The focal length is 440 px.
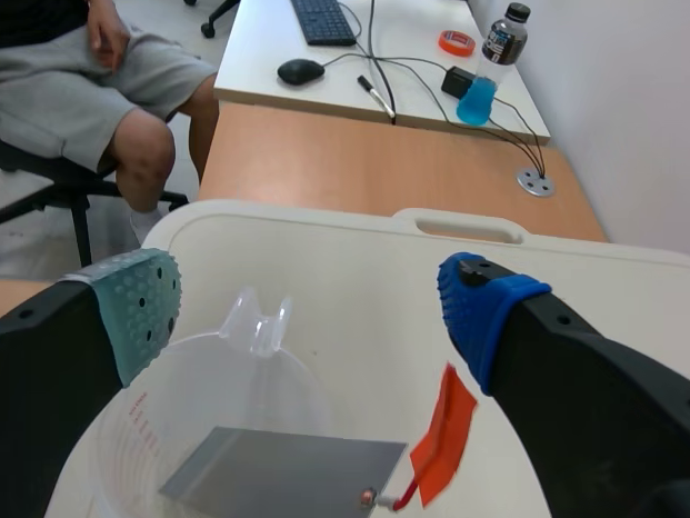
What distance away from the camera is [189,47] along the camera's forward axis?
6.847 ft

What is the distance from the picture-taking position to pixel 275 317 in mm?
313

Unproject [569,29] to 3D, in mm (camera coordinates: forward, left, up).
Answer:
(885, -466, 476)

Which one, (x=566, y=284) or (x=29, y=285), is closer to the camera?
(x=566, y=284)

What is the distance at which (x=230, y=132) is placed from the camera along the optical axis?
0.751 metres

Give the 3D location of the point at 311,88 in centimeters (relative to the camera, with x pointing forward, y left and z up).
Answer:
(85.4, 6.6, 33.6)

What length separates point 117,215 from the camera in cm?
142.0

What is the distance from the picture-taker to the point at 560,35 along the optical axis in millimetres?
914

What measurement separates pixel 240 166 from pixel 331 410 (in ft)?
1.686

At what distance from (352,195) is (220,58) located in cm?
172.0

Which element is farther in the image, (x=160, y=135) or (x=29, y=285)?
(x=160, y=135)

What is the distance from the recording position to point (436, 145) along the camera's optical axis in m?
0.826

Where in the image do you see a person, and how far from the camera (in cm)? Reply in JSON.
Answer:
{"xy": [110, 85], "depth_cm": 92.6}

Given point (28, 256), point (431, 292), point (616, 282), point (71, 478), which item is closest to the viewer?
point (71, 478)

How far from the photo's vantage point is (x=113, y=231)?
1380 mm

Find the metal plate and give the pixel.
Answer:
(279, 474)

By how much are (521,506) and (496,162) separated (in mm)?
677

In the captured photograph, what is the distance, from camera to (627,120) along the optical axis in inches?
28.53

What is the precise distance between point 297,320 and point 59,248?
1298 mm
